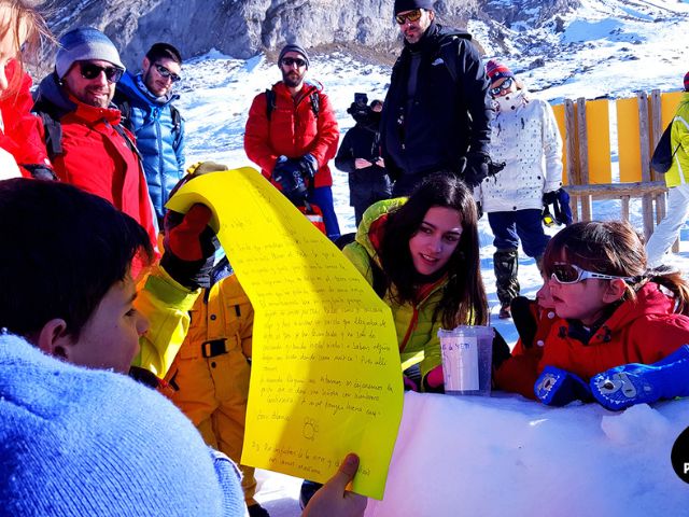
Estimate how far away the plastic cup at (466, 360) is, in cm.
196.8
